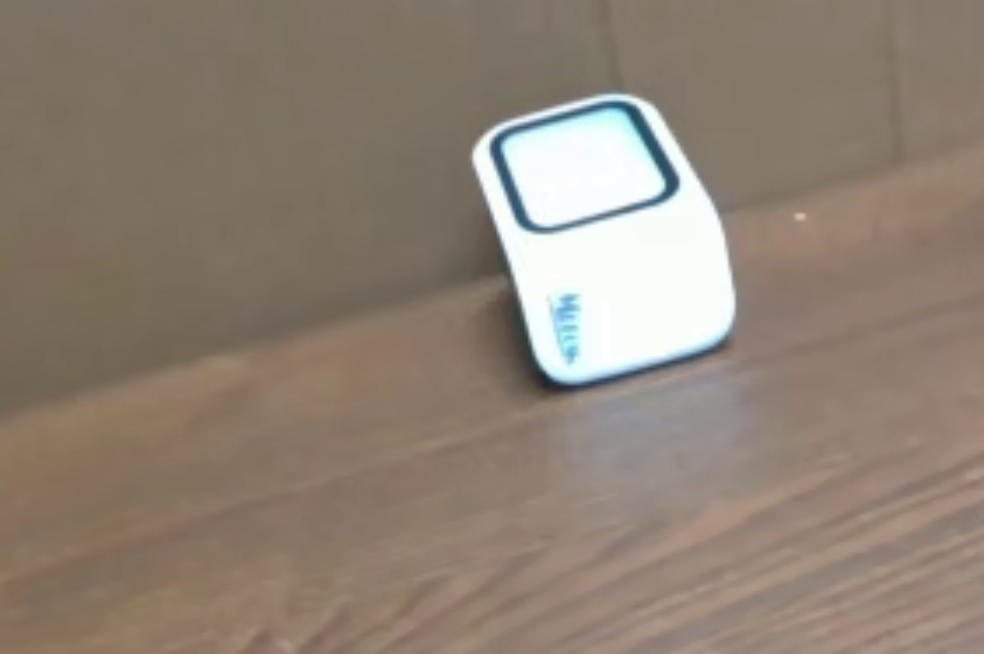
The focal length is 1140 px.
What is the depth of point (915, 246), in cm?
53.0
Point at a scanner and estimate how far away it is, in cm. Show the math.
Position in the image: (604, 236)
Edge pixels: (510, 265), (712, 206)
Apparent span = √((712 − 510)² + (265 − 206)²) = 210 px
Real span ≈ 8.8 cm
Depth = focal length × real span / apparent span = 1140 × 8.8 / 210 = 47.8 cm
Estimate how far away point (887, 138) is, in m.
0.619
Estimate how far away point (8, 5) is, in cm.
55.2
